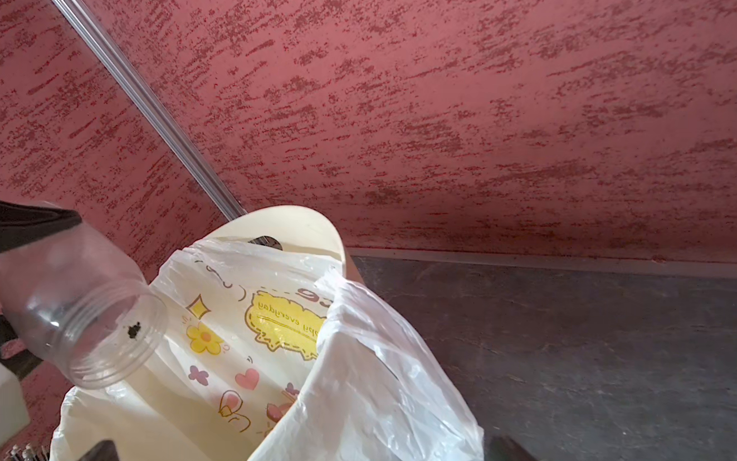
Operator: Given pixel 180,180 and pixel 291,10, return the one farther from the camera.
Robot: pixel 180,180
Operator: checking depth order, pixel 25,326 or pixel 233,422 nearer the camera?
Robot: pixel 25,326
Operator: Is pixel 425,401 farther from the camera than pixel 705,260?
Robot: no
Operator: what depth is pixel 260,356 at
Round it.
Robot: roughly 37 cm
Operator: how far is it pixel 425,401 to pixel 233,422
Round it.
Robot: roughly 28 cm
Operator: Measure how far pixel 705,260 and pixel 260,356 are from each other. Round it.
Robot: roughly 49 cm
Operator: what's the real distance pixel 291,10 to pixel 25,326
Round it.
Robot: roughly 42 cm
